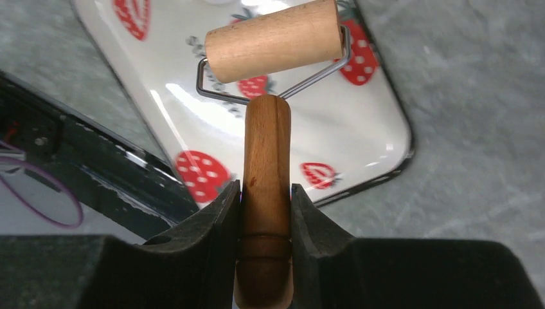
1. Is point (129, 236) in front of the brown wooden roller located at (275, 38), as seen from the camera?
No
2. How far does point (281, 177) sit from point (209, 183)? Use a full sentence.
The straight-line distance between point (209, 183) and point (281, 177) is 23.7 centimetres.
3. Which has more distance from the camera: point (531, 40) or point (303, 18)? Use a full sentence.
Measured from the camera, the farther of point (303, 18) and point (531, 40) is point (531, 40).
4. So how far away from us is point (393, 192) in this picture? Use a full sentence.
Point (393, 192) is at a depth of 30.8 centimetres.
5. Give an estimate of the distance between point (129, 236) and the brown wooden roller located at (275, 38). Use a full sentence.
Going straight from point (129, 236) to the brown wooden roller located at (275, 38) covers 37.6 centimetres.
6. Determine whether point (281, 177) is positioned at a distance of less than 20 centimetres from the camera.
Yes
